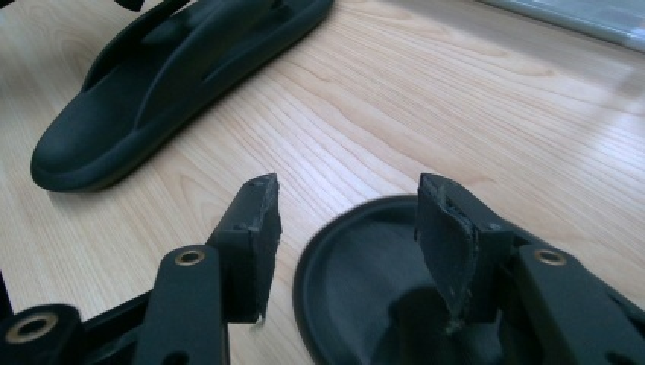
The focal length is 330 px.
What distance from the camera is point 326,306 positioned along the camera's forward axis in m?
0.156

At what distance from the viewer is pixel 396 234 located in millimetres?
167

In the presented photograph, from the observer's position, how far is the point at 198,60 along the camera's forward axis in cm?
22.9

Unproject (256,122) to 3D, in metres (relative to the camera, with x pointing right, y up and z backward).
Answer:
(-0.048, 0.044, -0.245)

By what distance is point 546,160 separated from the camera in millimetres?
188

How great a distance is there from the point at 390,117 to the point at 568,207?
0.113m

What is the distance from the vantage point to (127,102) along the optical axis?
0.243 metres

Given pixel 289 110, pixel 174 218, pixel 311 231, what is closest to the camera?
pixel 311 231

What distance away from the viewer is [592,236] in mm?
163

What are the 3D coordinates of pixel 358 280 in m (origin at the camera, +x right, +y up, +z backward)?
(0.018, -0.047, -0.159)

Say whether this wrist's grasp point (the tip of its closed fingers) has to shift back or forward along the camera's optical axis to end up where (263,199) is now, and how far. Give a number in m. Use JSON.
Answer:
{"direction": "back", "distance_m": 0.027}

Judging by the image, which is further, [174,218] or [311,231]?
[174,218]

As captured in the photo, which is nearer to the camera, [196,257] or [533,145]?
[196,257]

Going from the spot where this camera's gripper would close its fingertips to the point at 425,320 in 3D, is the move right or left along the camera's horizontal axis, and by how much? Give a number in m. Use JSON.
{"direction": "right", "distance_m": 0.034}

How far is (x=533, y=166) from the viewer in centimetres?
18.8

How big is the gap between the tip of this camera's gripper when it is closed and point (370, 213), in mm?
65

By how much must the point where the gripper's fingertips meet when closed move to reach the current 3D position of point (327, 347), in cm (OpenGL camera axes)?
(-0.6, -6.7, -3.5)

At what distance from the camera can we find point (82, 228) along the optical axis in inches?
8.84

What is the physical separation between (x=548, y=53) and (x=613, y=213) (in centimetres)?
12.2

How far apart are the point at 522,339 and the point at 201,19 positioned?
12.40 inches

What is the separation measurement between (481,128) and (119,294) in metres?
0.242

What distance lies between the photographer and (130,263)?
204 millimetres

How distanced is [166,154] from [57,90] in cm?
17.0

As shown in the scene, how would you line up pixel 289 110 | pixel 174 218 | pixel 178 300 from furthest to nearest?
pixel 289 110, pixel 174 218, pixel 178 300

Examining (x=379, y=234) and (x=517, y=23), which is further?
(x=517, y=23)

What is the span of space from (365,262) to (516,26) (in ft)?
0.715

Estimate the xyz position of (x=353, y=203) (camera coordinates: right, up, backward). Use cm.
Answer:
(1.9, -1.2, -19.7)
